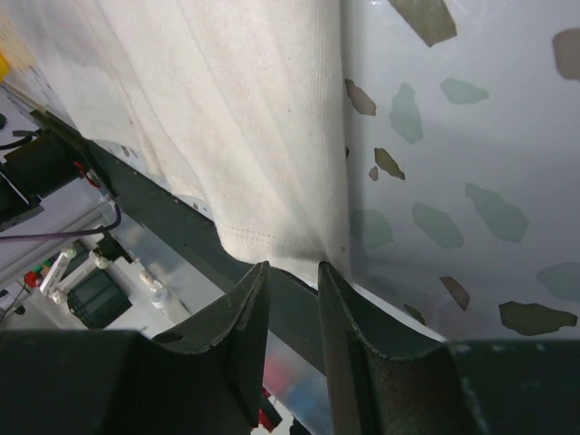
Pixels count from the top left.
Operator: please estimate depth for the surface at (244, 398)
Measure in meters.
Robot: 0.078
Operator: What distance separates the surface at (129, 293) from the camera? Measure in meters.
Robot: 2.947
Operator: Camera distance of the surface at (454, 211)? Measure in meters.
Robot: 0.086
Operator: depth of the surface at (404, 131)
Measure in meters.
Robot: 0.080
